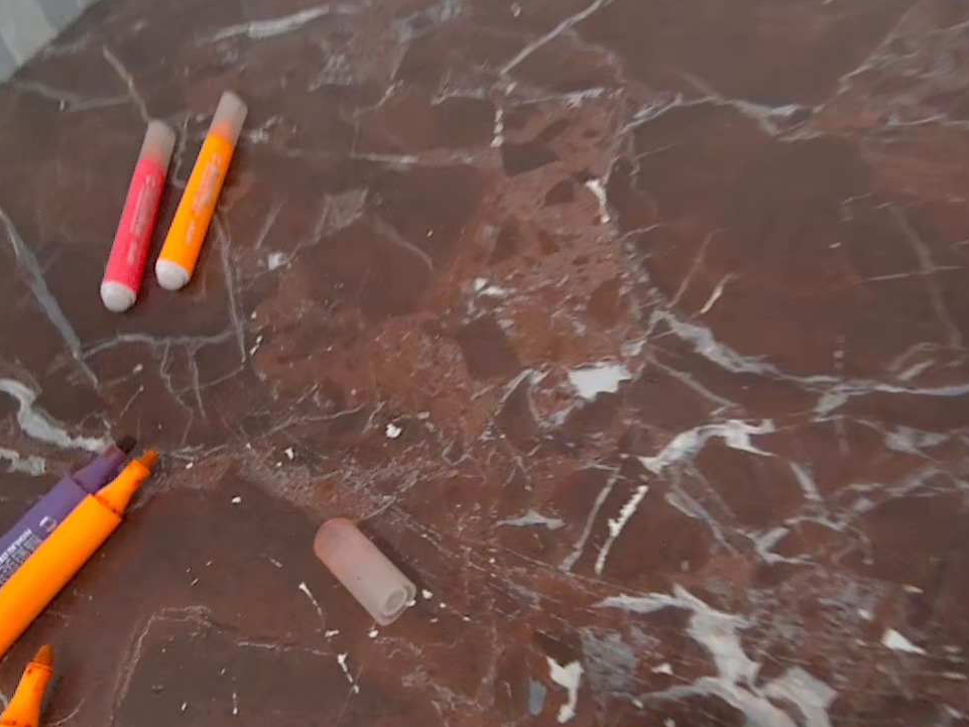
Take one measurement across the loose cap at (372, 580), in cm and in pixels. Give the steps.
Physical span ≈ 3.9 cm
Edge pixels: (322, 524), (402, 612)
Span in pixels = sqrt((402 - 322)^2 + (612 - 524)^2) = 119 px
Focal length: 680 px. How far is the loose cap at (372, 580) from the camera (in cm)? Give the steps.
Depth = focal length * physical span / span in pixels = 680 * 3.9 / 119 = 22.3 cm
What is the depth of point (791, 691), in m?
0.181
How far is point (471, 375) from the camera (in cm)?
26.2
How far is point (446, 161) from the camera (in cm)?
33.5
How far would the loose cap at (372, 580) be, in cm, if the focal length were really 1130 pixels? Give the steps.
Depth = focal length * physical span / span in pixels = 1130 * 3.9 / 119 = 37.0 cm
